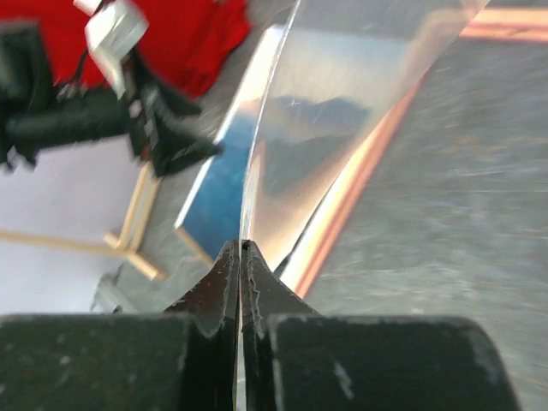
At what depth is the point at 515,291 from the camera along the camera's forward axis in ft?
1.088

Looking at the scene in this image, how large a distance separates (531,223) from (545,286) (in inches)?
2.12

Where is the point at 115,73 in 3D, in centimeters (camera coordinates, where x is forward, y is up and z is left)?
(33.5, 12.4, 14.9)

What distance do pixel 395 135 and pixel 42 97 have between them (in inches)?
14.77

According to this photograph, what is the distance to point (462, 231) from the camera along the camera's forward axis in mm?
370

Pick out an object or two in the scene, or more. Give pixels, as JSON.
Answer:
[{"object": "clear sheet", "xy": [329, 128]}]

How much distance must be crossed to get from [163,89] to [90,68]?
173 millimetres

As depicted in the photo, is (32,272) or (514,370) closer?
(514,370)

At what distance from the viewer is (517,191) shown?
34.8cm

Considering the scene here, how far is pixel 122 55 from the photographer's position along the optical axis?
0.330m

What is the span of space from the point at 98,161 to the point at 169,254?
279mm

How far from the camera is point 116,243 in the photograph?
79.2 centimetres

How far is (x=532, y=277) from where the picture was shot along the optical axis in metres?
0.327

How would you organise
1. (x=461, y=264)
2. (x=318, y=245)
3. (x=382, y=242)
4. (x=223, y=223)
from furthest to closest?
1. (x=223, y=223)
2. (x=318, y=245)
3. (x=382, y=242)
4. (x=461, y=264)

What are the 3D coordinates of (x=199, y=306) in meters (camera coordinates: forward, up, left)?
(0.080, -0.022, 0.016)

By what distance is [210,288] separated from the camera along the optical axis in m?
0.092

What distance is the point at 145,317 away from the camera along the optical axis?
3.3 cm

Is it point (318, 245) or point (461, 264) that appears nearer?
point (461, 264)
